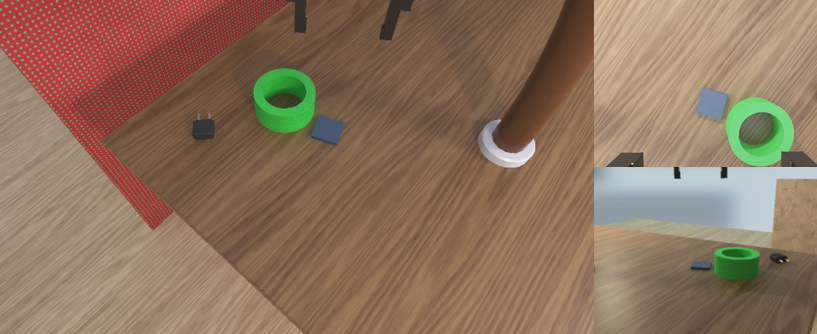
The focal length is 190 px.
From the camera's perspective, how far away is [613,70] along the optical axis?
0.353 meters

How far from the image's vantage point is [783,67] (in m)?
0.346

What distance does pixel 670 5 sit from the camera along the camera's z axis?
0.341 m

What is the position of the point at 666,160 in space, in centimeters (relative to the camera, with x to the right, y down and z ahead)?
(-7.4, 14.7, 36.5)

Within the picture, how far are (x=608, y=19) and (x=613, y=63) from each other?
0.256 feet

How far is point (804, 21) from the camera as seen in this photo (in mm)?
338

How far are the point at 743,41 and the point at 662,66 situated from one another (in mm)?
156

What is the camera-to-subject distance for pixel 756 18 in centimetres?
34.0

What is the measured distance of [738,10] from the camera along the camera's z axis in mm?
339

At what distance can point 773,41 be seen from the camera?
1.123ft

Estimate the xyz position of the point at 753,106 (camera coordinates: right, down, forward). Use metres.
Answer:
(0.078, 0.037, 0.304)

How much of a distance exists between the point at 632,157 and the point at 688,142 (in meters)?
0.244

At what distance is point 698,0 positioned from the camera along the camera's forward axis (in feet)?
1.114

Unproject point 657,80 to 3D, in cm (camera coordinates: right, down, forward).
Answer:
(-8.7, -0.6, 35.3)

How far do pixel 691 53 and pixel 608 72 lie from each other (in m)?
0.153

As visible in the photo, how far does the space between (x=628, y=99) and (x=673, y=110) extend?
85 mm

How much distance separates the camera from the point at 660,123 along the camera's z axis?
1.178 ft
